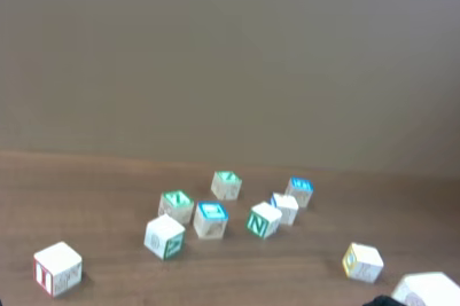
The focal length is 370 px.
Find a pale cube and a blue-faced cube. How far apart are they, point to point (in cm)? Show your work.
Pale cube: pixel (57, 260), depth ≈ 32.4 cm
Blue-faced cube: pixel (210, 214), depth ≈ 44.0 cm
Difference in the image plane ≈ 14.2 cm
Depth difference = 44.0 − 32.4 = 11.6 cm
Straight-line distance = √(difference in the image plane² + depth difference²) = √(14.2² + 11.6²) = 18.3 cm
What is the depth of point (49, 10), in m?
0.46
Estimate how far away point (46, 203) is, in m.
0.45
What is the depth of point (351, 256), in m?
0.43
